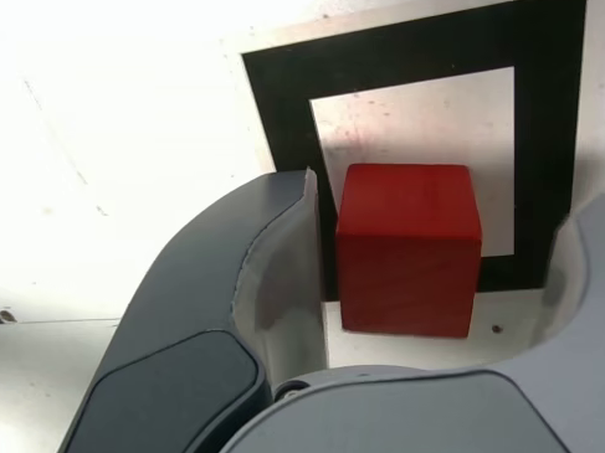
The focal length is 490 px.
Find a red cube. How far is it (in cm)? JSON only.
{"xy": [409, 235], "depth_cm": 13.3}
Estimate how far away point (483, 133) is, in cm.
15.3
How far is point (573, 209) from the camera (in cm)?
16.4
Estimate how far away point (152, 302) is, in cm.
8.4
